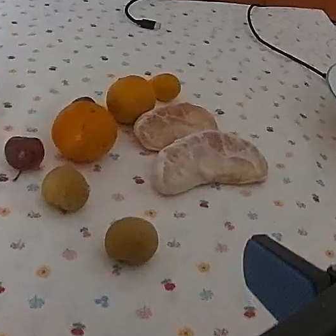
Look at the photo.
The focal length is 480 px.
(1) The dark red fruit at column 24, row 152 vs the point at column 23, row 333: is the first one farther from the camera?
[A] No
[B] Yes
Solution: [B] Yes
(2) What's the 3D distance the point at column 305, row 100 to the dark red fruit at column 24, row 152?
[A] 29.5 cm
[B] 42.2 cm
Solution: [A] 29.5 cm
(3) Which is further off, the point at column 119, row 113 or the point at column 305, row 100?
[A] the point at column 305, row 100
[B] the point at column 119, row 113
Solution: [A] the point at column 305, row 100
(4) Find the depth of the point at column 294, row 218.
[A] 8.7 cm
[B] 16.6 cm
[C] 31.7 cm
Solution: [C] 31.7 cm
